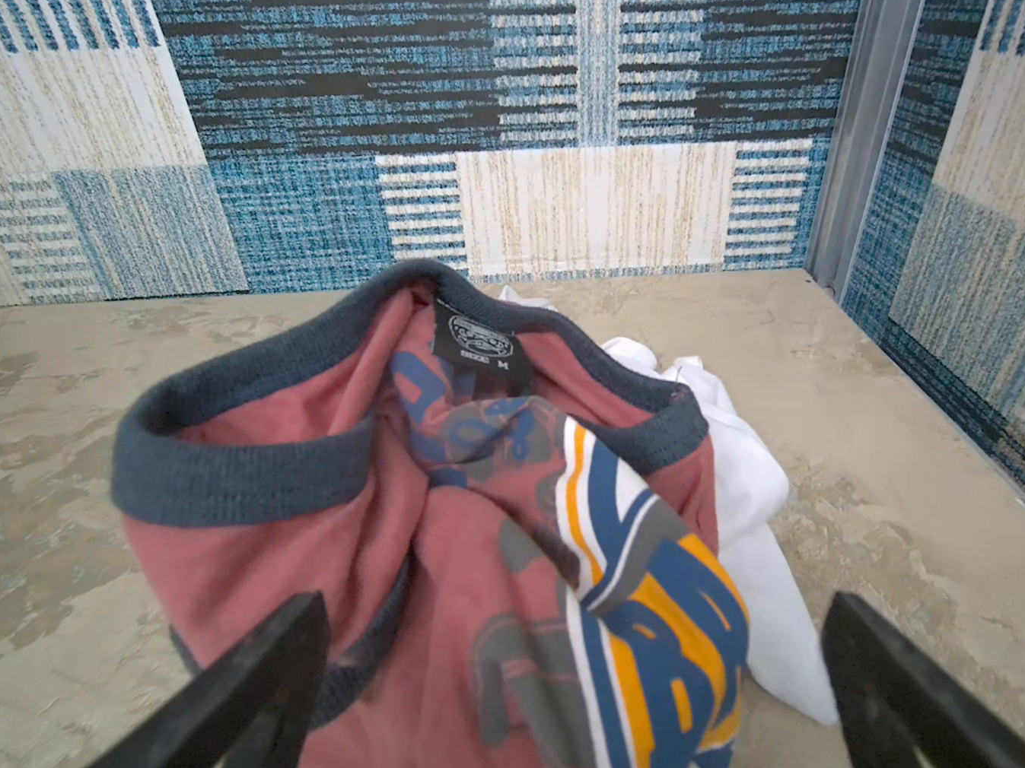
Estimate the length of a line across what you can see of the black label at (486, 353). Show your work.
Actual size: about 3.8 cm
Edge pixels: (436, 328), (531, 376)
Size in the image = sqrt((531 - 436)^2 + (376 - 328)^2) = 106 px
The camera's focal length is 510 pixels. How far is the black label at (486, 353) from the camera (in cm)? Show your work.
Depth = focal length * actual size / size in the image = 510 * 3.8 / 106 = 18.3 cm
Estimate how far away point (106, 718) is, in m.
0.193
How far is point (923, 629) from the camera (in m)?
0.215
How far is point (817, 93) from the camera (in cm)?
45.1
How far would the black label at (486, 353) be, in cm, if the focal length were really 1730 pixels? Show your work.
Depth = focal length * actual size / size in the image = 1730 * 3.8 / 106 = 62.0 cm
